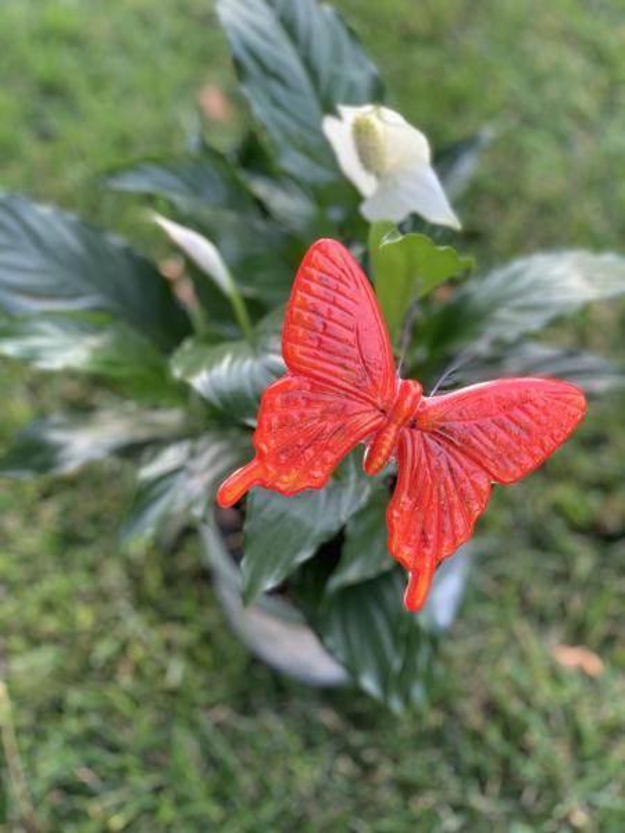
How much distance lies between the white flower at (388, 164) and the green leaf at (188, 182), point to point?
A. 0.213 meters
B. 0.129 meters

A.

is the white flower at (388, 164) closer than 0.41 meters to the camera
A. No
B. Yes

A.

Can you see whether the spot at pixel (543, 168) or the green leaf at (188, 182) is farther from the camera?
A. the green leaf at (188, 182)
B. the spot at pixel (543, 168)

B.

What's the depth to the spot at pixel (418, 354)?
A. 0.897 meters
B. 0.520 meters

A.

